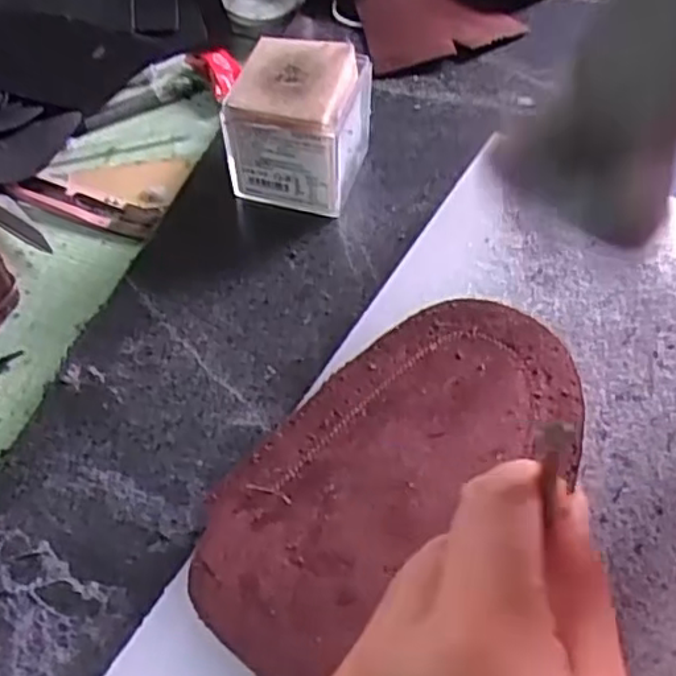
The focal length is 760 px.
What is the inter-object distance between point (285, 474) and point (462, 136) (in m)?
0.226

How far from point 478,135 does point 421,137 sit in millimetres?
30

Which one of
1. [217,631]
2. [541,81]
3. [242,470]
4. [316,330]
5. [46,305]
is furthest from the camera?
[541,81]

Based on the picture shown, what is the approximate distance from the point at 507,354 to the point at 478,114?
0.185m

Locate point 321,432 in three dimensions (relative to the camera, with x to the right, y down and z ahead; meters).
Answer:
(-0.006, 0.033, 0.263)

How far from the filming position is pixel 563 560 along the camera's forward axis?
0.190m

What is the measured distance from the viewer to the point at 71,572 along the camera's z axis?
0.268 m

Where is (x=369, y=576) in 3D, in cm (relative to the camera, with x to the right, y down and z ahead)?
(1.0, 7.4, 23.2)

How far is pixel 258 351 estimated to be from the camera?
0.323 m

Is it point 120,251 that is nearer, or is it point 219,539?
point 219,539

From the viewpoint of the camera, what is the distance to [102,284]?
37.6cm

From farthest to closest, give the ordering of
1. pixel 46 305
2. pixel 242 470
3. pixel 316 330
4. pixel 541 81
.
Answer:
1. pixel 541 81
2. pixel 46 305
3. pixel 316 330
4. pixel 242 470

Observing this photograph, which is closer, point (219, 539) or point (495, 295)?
point (219, 539)

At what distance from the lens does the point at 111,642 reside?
0.833 ft

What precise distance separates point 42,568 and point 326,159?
0.662 feet

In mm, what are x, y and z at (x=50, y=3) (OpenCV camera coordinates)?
(-175, -204, 474)

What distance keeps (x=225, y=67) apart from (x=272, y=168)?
4.98 inches

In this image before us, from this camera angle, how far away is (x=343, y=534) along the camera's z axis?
0.240 m

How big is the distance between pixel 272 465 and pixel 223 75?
0.905 feet

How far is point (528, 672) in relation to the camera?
13.6 cm

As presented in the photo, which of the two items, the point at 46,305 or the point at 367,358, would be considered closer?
the point at 367,358

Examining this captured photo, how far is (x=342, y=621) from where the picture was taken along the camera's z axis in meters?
0.223

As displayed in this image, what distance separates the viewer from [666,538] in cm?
24.2
